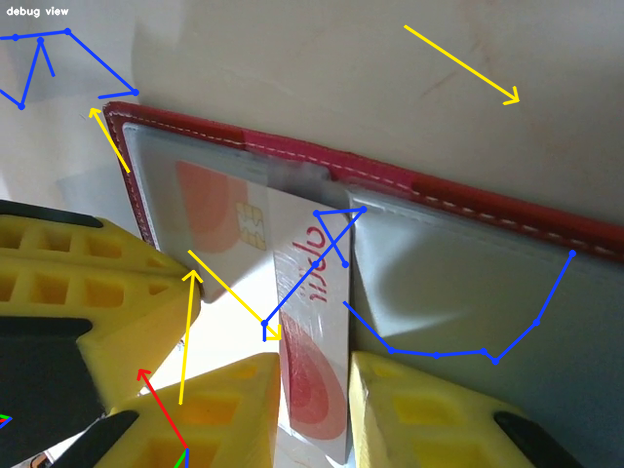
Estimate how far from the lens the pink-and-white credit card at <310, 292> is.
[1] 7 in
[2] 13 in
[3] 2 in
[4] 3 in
4
